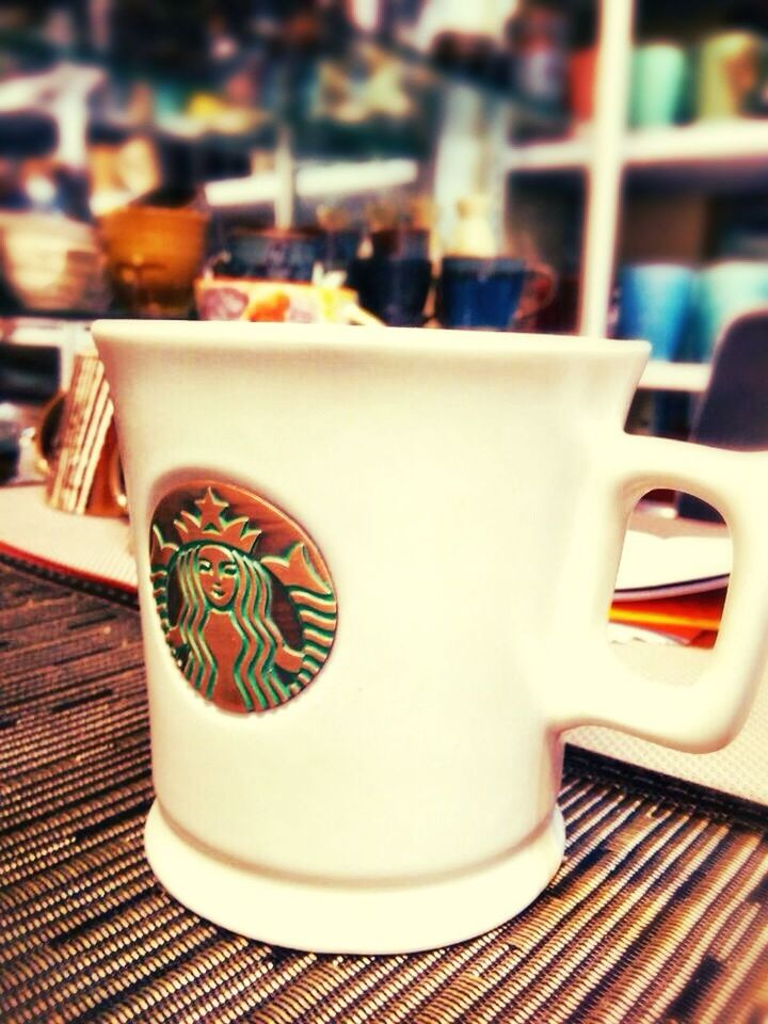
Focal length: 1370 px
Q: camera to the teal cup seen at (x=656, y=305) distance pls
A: Roughly 1.74 m from the viewpoint.
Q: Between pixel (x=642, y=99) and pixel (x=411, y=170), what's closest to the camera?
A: Pixel (x=642, y=99) is the nearer one.
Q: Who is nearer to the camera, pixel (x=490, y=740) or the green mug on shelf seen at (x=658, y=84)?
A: Pixel (x=490, y=740) is closest.
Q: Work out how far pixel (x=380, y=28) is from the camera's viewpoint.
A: Somewhere near 1.88 m.
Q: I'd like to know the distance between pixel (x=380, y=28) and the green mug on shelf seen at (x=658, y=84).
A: Roughly 0.40 m in a straight line.
